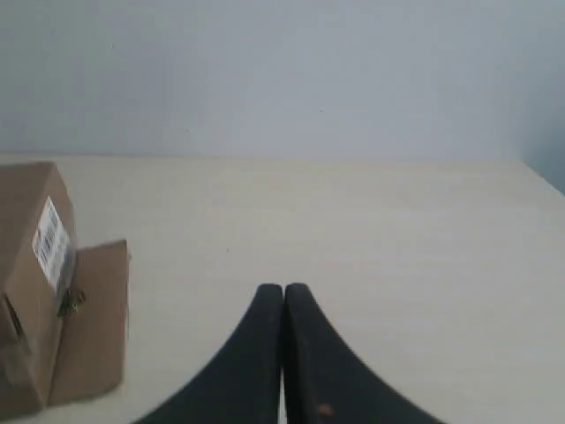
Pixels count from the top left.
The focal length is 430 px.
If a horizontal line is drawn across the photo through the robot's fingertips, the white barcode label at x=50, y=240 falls above it.
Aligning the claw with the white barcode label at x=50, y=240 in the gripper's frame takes 7.2 in to the left and 3.2 in down.
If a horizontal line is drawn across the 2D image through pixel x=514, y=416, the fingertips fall above it.
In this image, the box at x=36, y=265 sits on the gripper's left.
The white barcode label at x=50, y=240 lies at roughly 13.8 in from the camera.
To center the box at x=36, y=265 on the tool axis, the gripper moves 6.8 in to the left and 3.2 in down.
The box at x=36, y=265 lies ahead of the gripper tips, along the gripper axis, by 6.9 in.
